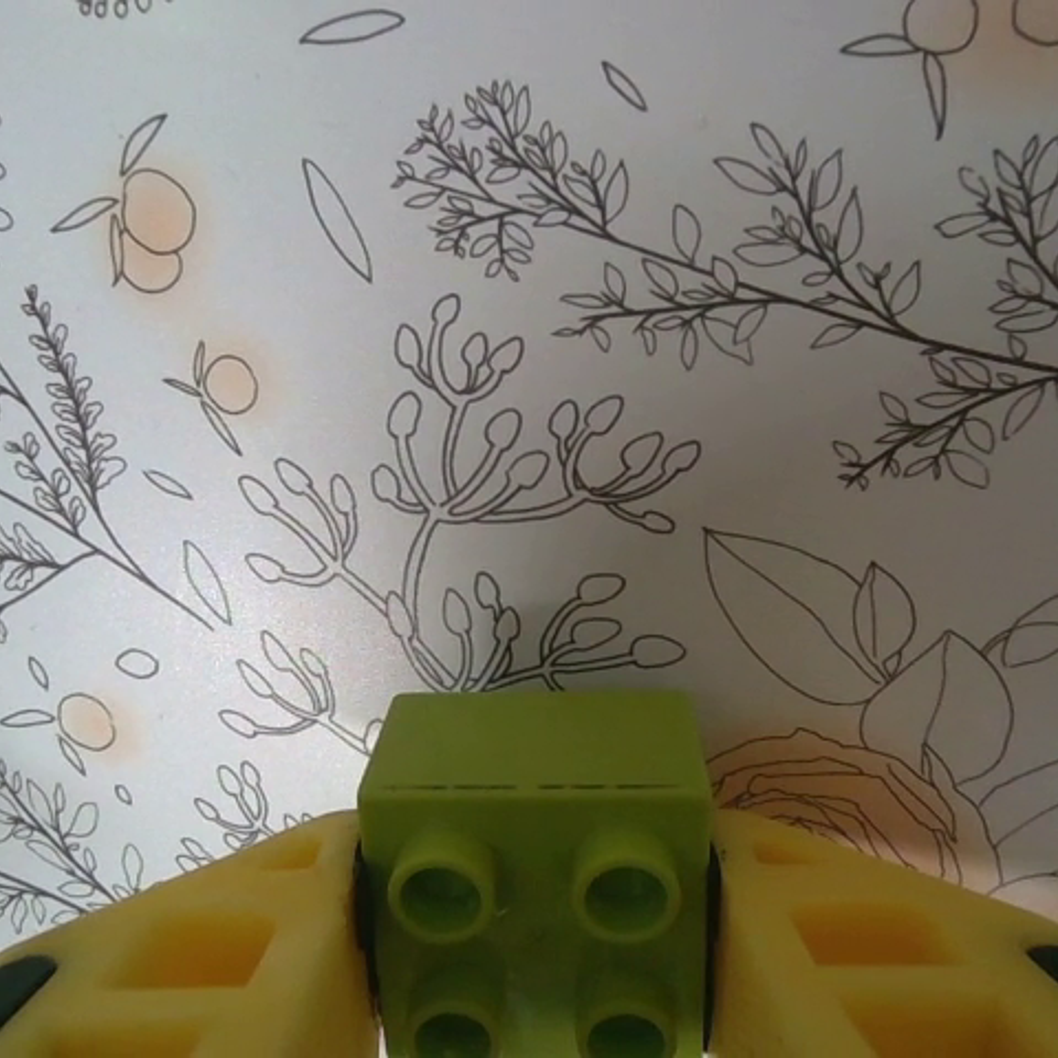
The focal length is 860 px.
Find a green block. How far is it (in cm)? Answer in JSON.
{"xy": [536, 825], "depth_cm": 7.6}
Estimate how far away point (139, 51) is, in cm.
9.1
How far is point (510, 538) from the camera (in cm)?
9.8
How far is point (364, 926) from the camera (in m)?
0.084
